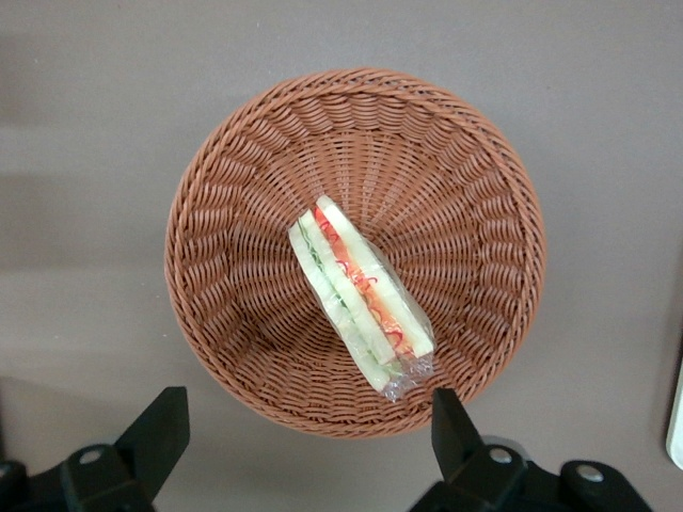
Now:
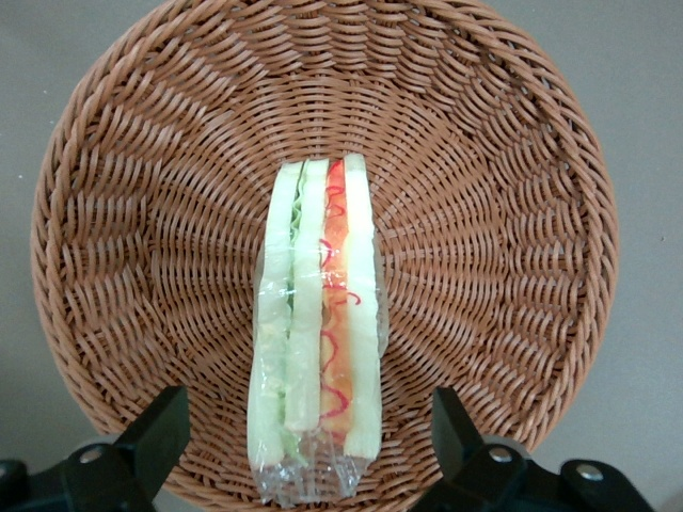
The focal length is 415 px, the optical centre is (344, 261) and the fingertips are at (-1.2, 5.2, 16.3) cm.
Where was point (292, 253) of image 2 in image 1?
[328, 278]
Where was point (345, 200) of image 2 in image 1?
[334, 228]
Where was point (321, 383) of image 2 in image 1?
[384, 333]
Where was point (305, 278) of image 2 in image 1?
[343, 287]
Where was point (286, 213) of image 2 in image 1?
[309, 259]
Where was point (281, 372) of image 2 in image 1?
[362, 341]
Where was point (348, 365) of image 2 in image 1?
[391, 316]
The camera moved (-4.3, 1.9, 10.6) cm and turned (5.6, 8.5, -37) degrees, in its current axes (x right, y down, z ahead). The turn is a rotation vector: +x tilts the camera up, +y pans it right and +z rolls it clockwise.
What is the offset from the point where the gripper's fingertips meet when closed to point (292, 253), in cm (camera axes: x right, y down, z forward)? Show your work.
Match in image 1: (328, 278)
Lens distortion: small
Without the rotation = (328, 278) rotated by (-5.6, -8.5, 37) degrees = (249, 284)
Parallax in x = 249 − 292 = -43 px
Pixels from centre = 249 − 344 = -95 px
Depth = (focal length × move right − pixels from centre × move ahead) ÷ parallax = (415 × (-4.3) − (-95) × 10.6) ÷ (-43) = (-1784.5 − (-1007)) ÷ (-43) = -777.5 ÷ (-43) = 18.1 cm
Right of the camera = (x − centre x) × depth ÷ focal length = (292 − 344) × 18.1 ÷ 415 = -2.3 cm
Down from the camera = (y − centre y) × depth ÷ focal length = (253 − 261) × 18.1 ÷ 415 = -0.3 cm
Offset = (right, down, depth) − fingertips = (-2.3, -0.3, 18.1) − (-1.2, 5.2, 16.3) = (-1.1, -5.5, 1.8) cm
Between the fingers? no
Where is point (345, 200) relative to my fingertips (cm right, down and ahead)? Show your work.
Match in image 1: (334, 228)
Lens distortion: small
Without the rotation = (334, 228) rotated by (-5.6, -8.5, 37) degrees = (286, 247)
Parallax in x = 286 − 345 = -59 px
Pixels from centre = 286 − 344 = -58 px
Depth = (focal length × move right − pixels from centre × move ahead) ÷ parallax = (415 × (-4.3) − (-58) × 10.6) ÷ (-59) = (-1784.5 − (-614.8)) ÷ (-59) = -1169.7 ÷ (-59) = 19.8 cm
Right of the camera = (x − centre x) × depth ÷ focal length = (345 − 344) × 19.8 ÷ 415 = 0.0 cm
Down from the camera = (y − centre y) × depth ÷ focal length = (200 − 261) × 19.8 ÷ 415 = -2.9 cm
Offset = (right, down, depth) − fingertips = (0.0, -2.9, 19.8) − (-1.2, 5.2, 16.3) = (1.2, -8.1, 3.5) cm
Between the fingers? no
